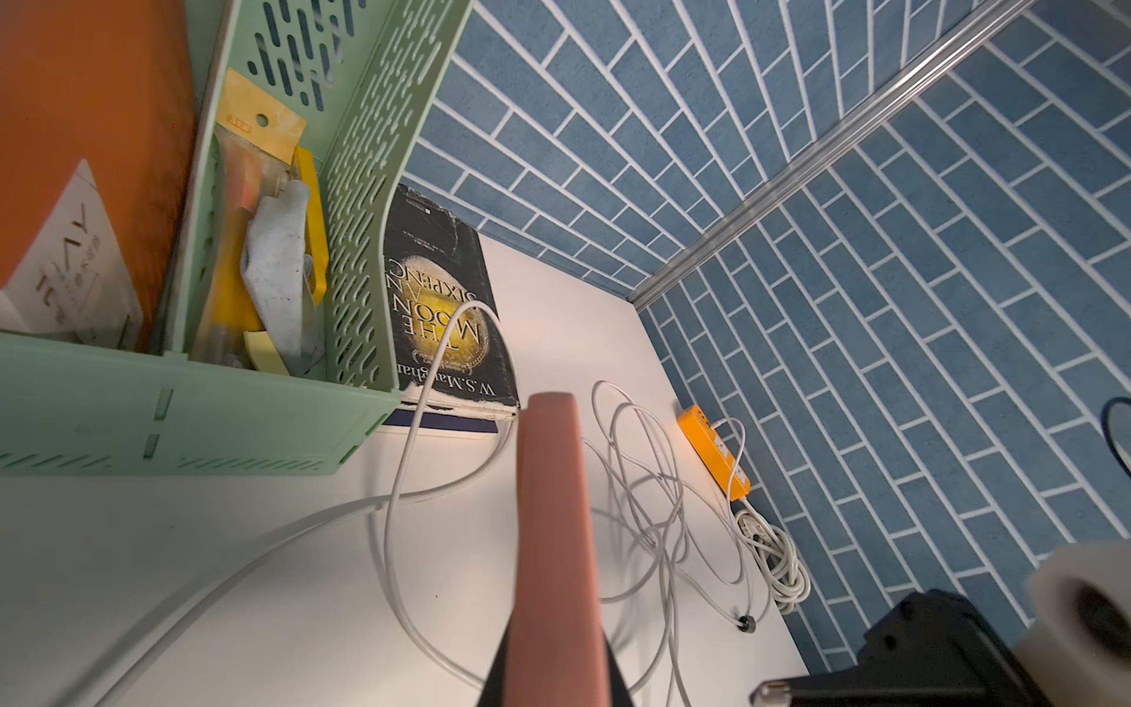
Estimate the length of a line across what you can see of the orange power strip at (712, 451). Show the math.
Actual size: about 16.2 cm
Edges: (685, 411), (743, 496)
Size in the image = sqrt((743 - 685)^2 + (496 - 411)^2) = 103 px
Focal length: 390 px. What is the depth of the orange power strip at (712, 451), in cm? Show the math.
Depth = focal length * actual size / size in the image = 390 * 16.2 / 103 = 61.3 cm
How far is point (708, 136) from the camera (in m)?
0.541
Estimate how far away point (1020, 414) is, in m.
0.505
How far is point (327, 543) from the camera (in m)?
0.221
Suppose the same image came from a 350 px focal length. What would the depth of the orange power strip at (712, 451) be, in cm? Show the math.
Depth = focal length * actual size / size in the image = 350 * 16.2 / 103 = 55.0 cm
